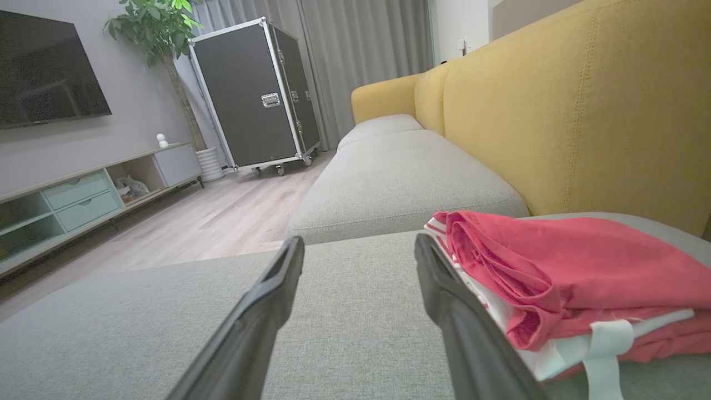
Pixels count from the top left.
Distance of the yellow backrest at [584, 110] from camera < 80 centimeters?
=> Yes
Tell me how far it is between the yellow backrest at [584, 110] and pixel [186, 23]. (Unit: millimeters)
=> Best guess: 3517 millimeters.
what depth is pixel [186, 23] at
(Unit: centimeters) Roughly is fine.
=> Somewhere near 265 centimeters.
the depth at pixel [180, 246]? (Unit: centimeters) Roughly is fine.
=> Approximately 154 centimeters.
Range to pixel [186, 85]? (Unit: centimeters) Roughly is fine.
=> 313 centimeters, roughly.
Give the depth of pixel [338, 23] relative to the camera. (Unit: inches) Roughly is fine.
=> 121 inches or so.
